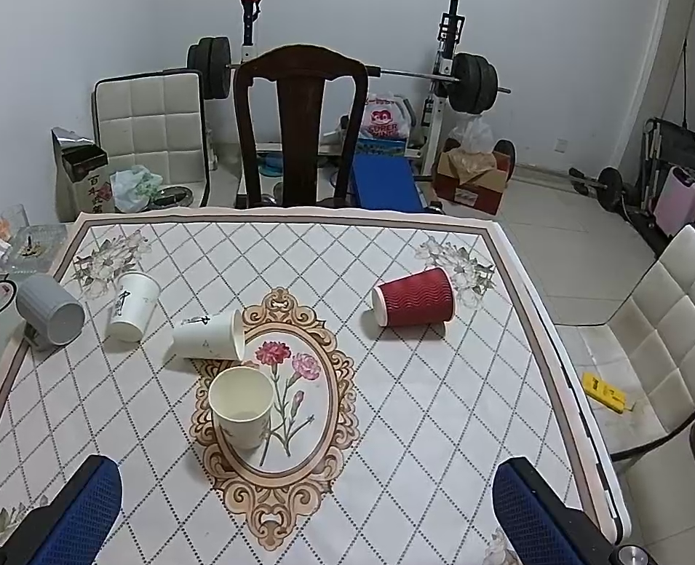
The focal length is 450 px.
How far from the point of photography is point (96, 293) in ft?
2.272

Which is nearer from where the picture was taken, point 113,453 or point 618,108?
point 113,453

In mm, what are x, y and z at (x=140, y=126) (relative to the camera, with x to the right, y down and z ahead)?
(-733, -586, 1438)

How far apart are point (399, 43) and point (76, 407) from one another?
7.963ft

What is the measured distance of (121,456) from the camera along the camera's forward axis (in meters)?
0.485

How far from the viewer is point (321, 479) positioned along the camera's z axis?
503 mm

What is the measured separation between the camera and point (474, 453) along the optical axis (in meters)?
0.551

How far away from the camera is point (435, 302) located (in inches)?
26.27

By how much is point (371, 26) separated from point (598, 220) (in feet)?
6.151

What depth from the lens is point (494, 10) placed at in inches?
84.97

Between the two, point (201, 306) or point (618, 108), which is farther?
point (618, 108)

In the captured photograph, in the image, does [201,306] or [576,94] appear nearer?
[201,306]

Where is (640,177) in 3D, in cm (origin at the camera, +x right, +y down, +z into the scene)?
(215.6, -82.4, 273.5)

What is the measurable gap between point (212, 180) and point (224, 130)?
0.356m

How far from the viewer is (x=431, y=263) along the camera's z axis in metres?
0.838

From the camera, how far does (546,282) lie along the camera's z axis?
2.064m

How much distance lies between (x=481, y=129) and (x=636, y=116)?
1.436 meters

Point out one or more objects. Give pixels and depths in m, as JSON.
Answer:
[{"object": "cream cup", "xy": [241, 407], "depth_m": 0.480}, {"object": "white padded chair", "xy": [681, 339], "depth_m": 0.941}, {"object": "red paper cup", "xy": [413, 298], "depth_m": 0.666}, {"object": "grey mug", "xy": [49, 312], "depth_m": 0.556}, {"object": "dark wooden chair", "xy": [300, 128], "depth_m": 1.417}, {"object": "white paper cup", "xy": [206, 336], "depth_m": 0.579}]
